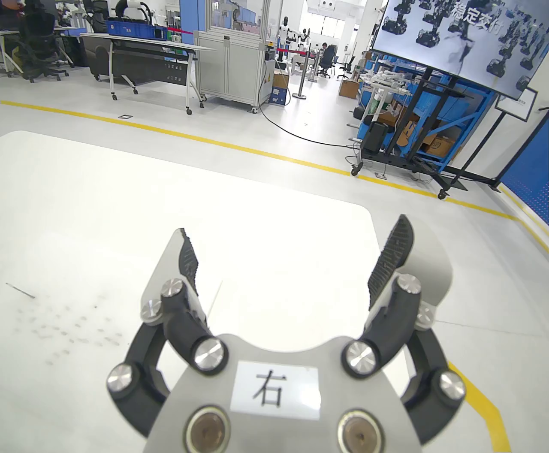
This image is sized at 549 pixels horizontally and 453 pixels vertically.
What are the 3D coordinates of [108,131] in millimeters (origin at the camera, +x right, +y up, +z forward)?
(-1645, 826, 1965)

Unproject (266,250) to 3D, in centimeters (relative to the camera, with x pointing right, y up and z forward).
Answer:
(-1.0, -6.4, 36.3)

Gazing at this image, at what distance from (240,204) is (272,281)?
184mm

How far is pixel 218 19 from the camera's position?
8.593 feet

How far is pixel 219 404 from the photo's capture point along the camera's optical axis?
4.7cm

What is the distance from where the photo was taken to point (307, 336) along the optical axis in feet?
0.89

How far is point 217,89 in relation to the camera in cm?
292.1

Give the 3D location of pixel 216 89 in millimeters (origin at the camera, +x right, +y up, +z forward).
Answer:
(-819, 1802, 2929)

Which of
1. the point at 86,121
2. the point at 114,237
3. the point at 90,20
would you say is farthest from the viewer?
the point at 90,20

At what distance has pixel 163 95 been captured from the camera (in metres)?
2.98

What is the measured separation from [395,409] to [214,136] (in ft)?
8.13

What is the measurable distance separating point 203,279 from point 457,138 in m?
3.11

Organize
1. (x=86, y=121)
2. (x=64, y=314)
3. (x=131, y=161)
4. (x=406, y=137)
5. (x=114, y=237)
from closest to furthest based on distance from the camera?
(x=64, y=314), (x=114, y=237), (x=131, y=161), (x=86, y=121), (x=406, y=137)

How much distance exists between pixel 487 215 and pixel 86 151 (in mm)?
2960

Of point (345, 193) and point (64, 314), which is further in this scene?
point (345, 193)

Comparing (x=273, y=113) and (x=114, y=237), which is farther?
(x=273, y=113)

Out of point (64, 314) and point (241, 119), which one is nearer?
point (64, 314)

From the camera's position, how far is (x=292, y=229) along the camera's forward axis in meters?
0.41

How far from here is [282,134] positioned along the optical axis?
258.9 cm

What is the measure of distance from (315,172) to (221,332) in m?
1.90

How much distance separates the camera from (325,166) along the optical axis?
7.100 feet

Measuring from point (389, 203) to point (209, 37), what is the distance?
2949 millimetres

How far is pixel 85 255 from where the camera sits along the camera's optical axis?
0.30 meters
